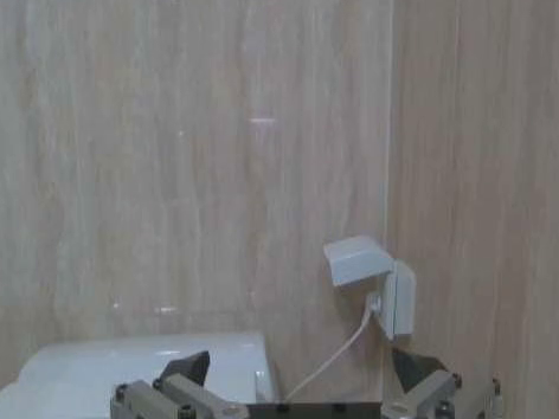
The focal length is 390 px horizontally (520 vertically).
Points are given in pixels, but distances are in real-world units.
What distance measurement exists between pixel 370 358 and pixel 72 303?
61.8 centimetres

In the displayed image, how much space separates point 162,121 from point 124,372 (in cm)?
35.6

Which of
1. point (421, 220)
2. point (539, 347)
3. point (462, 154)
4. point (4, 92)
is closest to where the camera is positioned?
point (539, 347)

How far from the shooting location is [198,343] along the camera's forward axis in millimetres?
686

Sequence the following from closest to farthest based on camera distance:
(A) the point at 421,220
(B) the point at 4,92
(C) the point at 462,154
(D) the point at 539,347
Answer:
(D) the point at 539,347, (C) the point at 462,154, (A) the point at 421,220, (B) the point at 4,92

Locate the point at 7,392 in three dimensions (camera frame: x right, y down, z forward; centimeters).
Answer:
(-39.7, 20.1, 55.5)

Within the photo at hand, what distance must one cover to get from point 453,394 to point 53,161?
31.06 inches

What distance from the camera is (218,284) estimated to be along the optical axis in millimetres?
791

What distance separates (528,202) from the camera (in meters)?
0.401

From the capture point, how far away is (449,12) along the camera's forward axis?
1.860 ft

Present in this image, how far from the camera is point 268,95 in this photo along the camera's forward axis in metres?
0.767

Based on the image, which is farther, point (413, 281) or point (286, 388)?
point (286, 388)

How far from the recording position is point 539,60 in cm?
39.3

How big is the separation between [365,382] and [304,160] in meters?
0.381

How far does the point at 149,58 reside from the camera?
74.5 centimetres

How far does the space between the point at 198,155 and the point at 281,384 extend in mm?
396

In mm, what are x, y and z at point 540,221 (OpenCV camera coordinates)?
(264, 9, 383)

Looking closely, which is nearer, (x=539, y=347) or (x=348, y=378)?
(x=539, y=347)

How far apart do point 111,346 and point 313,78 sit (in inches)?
21.08

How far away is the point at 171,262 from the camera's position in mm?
780

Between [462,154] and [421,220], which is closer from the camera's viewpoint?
[462,154]

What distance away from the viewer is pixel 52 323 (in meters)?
0.771

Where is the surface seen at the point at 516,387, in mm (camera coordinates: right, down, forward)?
(261, 147, 408)
